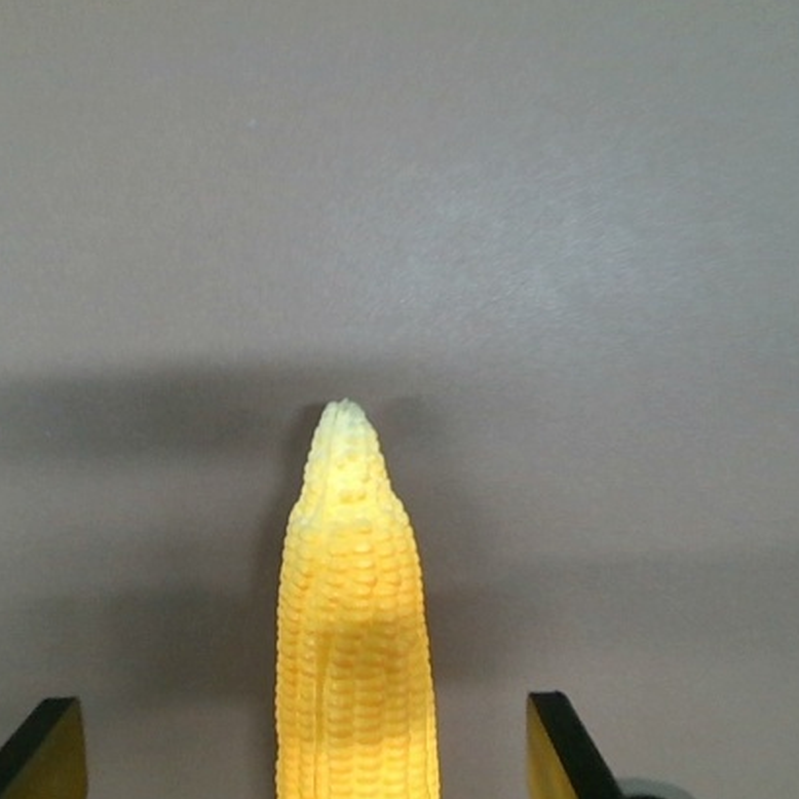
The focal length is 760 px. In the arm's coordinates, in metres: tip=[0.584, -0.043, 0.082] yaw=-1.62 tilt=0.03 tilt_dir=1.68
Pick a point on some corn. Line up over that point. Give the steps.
Corn: pixel (355, 690)
Going straight down, the gripper lands at: (320, 634)
Error right in the picture: about 0.009 m
Error up in the picture: about -0.016 m
Picture right, in the arm's axes = (cos(yaw), sin(yaw)) = (cos(-1.62), sin(-1.62)) = (-0.049, -0.999)
Picture up, in the arm's axes = (-sin(yaw), cos(yaw)) = (0.999, -0.049)
Move = error right * picture right + error up * picture up = 0.009 * (-0.049, -0.999) + (-0.016) * (0.999, -0.049) = (-0.016, -0.008) m
Target = tip + move = (0.584, -0.043) + (-0.016, -0.008) = (0.568, -0.051) m
Length of the move = sqrt((-0.016)^2 + (-0.008)^2) = 0.018 m
Already lined up (within 0.02 m)? 0.018 < 0.02, so yes
